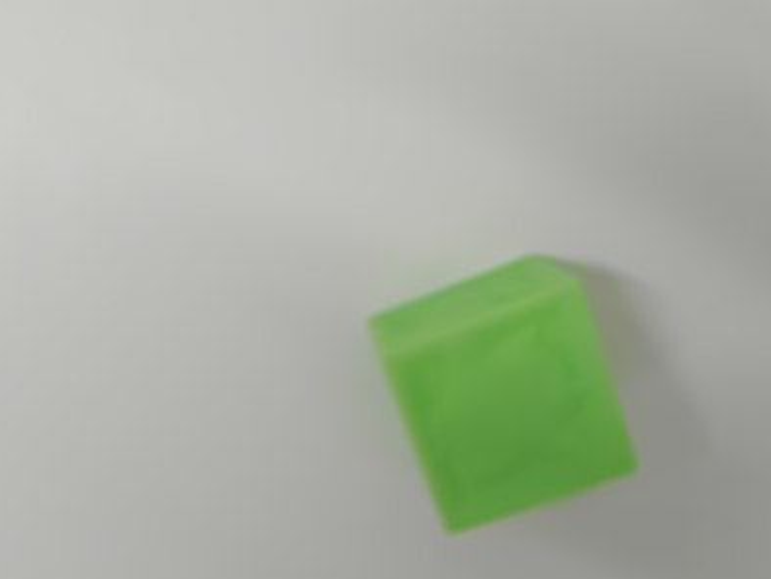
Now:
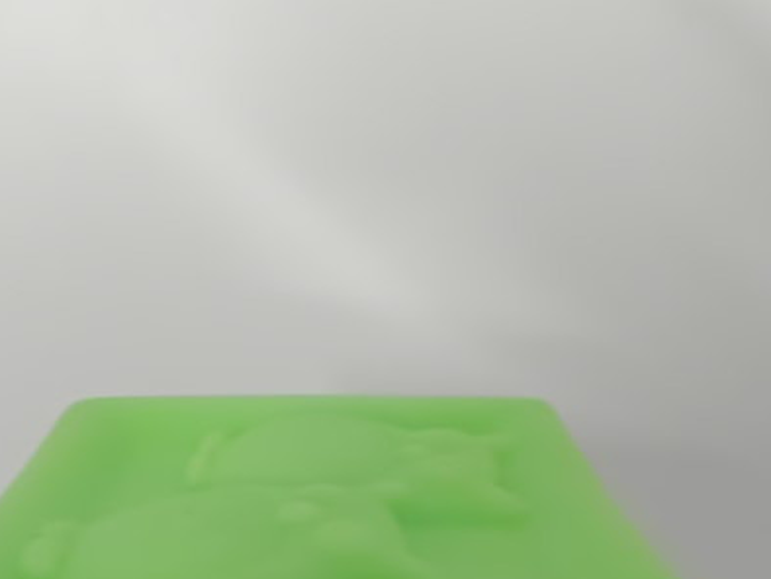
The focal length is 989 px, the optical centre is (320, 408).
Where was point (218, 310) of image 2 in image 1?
[303, 312]
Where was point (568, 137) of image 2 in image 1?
[475, 160]
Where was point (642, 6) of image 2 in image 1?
[495, 77]
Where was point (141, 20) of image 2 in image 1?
[222, 164]
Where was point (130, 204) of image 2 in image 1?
[239, 266]
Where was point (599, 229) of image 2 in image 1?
[508, 206]
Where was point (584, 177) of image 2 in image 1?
[490, 179]
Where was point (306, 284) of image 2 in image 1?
[349, 283]
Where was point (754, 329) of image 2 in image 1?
[616, 237]
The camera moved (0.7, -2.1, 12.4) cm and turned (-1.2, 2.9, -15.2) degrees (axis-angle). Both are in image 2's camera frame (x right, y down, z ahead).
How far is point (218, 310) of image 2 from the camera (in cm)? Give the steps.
Match in image 1: (303, 312)
Lens distortion: small
Without the rotation = (303, 312) rotated by (1.2, -2.9, 15.2) degrees = (282, 283)
Parallax in x = 282 - 218 = 64 px
Pixels from centre = 282 - 320 = -38 px
Depth = (focal length * move right - pixels from centre * move ahead) / parallax = (989 * 0.7 - (-38) * 12.4) / 64 = (692.3 - (-471.2)) / 64 = 1163.5 / 64 = 18.2 cm
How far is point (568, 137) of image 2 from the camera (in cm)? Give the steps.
Match in image 1: (475, 160)
Lens distortion: small
Without the rotation = (475, 160) rotated by (1.2, -2.9, 15.2) degrees = (487, 183)
Parallax in x = 487 - 568 = -81 px
Pixels from centre = 487 - 320 = 167 px
Depth = (focal length * move right - pixels from centre * move ahead) / parallax = (989 * 0.7 - 167 * 12.4) / (-81) = (692.3 - 2070.8) / (-81) = -1378.5 / (-81) = 17.0 cm
